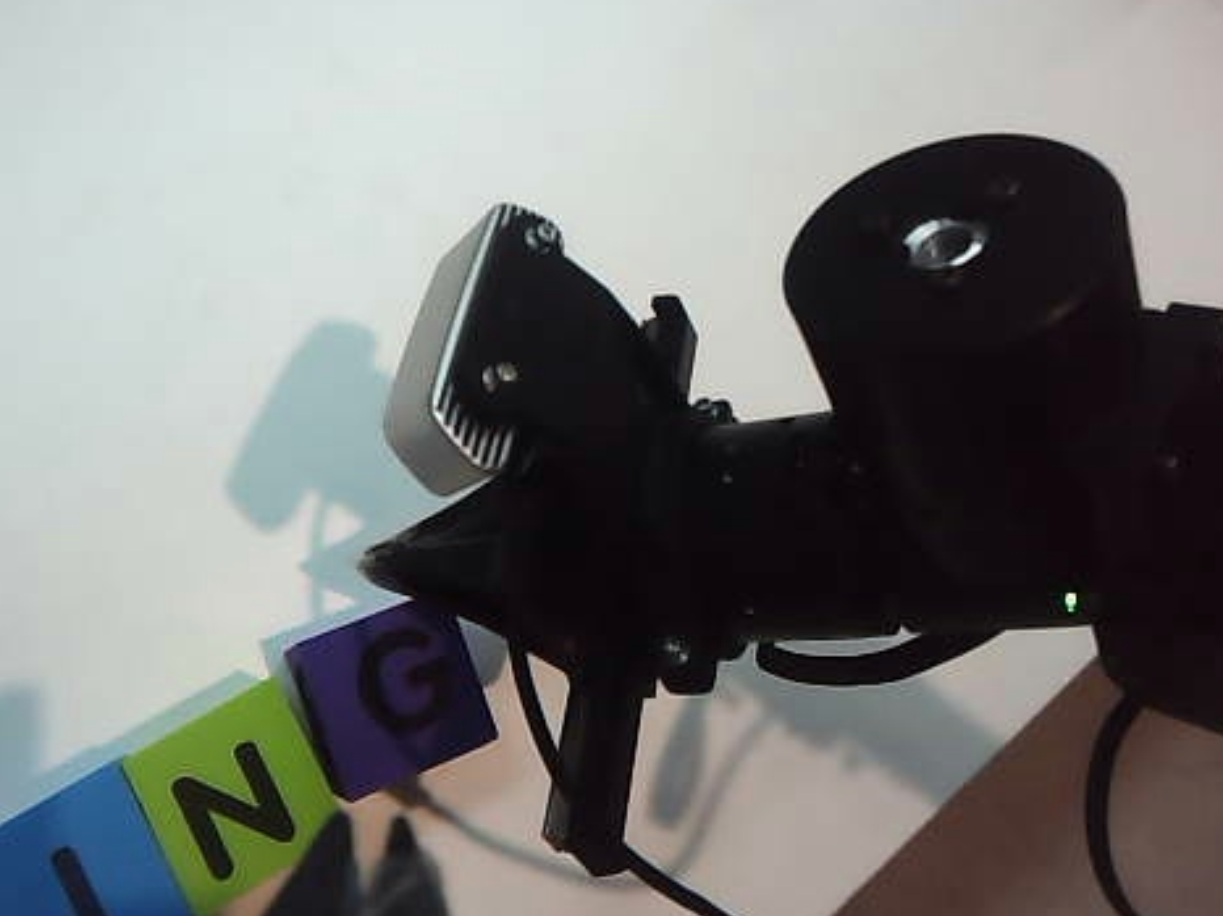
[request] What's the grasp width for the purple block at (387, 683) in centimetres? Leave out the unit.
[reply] 5
